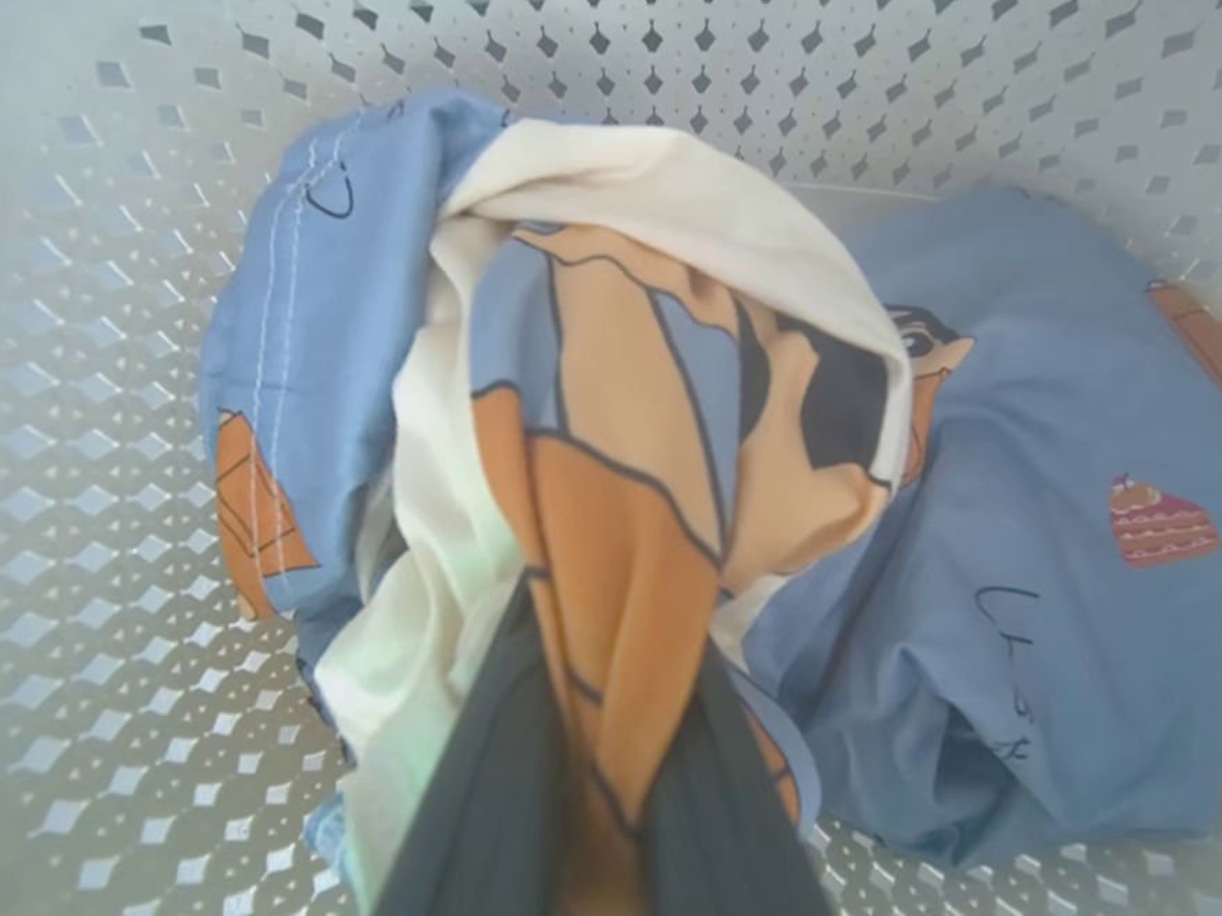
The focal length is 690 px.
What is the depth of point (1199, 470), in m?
0.13
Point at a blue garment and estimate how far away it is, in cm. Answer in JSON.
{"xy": [1008, 660], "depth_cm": 13.3}
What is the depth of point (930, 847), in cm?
14.7
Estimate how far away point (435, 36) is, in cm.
13.5
